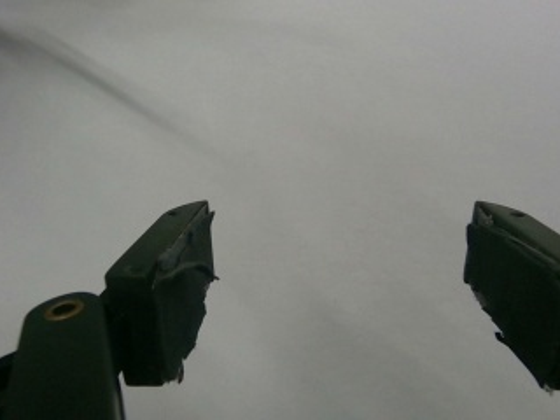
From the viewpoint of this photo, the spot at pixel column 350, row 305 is 16.6 cm away.
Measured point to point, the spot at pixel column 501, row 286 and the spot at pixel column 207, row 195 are 15.3 cm apart.
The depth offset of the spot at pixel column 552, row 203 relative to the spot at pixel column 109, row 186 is -3.6 cm.
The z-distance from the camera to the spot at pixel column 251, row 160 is 21.4 cm.
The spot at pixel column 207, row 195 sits 20.4 cm from the camera.
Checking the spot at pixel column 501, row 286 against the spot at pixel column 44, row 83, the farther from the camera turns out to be the spot at pixel column 44, row 83.
